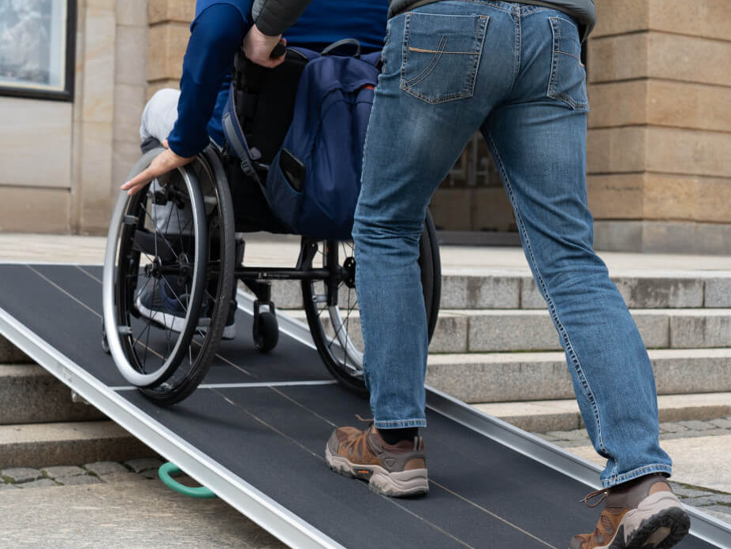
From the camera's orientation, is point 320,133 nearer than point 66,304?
Yes

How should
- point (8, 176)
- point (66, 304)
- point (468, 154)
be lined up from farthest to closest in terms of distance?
1. point (468, 154)
2. point (8, 176)
3. point (66, 304)

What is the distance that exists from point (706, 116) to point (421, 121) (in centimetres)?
1013

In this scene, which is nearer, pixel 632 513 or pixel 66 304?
pixel 632 513

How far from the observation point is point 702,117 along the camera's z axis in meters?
12.2

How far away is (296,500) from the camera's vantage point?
2922 millimetres

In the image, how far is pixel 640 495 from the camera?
8.55 ft

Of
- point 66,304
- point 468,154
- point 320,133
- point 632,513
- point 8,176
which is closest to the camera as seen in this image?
point 632,513

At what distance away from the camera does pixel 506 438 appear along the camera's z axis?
3.58 meters

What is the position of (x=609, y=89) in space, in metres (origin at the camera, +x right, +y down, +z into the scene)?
(2.53, -1.92, 12.36)

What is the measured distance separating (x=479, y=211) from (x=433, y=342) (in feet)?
23.0

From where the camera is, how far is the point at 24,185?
9.99 meters

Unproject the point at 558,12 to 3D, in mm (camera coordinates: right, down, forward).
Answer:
(452, -613, 2784)

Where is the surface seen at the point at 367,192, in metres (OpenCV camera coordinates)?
(0.01, -0.20, 2.95)

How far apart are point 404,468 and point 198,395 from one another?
86 cm

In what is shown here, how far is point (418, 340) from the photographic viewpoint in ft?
9.75

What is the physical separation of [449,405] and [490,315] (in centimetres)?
178

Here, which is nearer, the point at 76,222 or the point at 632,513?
the point at 632,513

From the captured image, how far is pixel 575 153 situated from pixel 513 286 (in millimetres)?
3027

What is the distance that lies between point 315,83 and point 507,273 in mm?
2804

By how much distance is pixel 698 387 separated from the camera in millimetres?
5811

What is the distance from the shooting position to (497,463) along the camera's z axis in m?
3.39

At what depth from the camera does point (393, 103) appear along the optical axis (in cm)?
283
